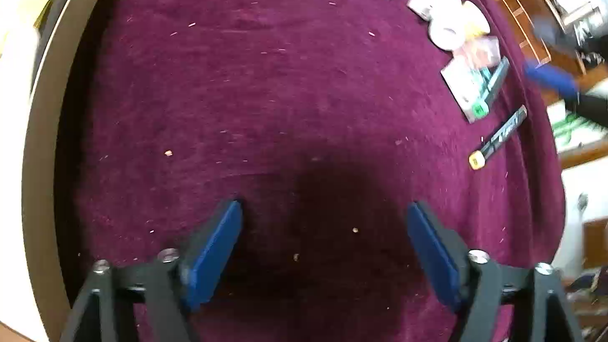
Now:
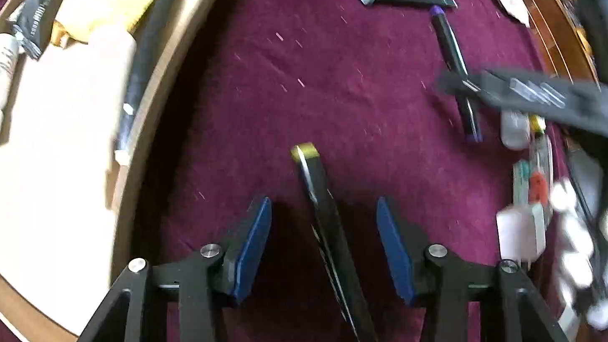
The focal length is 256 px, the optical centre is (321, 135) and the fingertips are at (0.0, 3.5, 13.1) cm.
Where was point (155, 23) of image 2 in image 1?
[53, 12]
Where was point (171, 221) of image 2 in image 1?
[81, 191]
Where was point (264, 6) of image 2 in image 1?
out of view
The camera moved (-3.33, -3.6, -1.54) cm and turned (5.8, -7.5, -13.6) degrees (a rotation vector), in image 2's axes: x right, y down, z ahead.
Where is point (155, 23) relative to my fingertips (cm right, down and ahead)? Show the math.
Match in image 1: (53, 12)
Lens distortion: too large to triangulate
Depth by eye ≈ 12.2 cm
Right of the camera ≈ -10.2 cm
Down from the camera ≈ -6.9 cm
Offset = (right, down, depth) − fingertips = (-10.2, -6.9, 12.2) − (0.0, 3.5, 13.1) = (-10.2, -10.4, -0.9) cm
If I closed now, would that point be between the fingertips? no
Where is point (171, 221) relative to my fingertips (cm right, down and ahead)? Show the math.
Match in image 1: (81, 191)
Lens distortion: too large to triangulate
Depth by eye ≈ 11.4 cm
Right of the camera ≈ -8.0 cm
Down from the camera ≈ 4.6 cm
Offset = (right, down, depth) − fingertips = (-8.0, 4.6, 11.4) − (0.0, 3.5, 13.1) = (-8.0, 1.1, -1.7) cm
If I closed now, would that point be between the fingertips? no
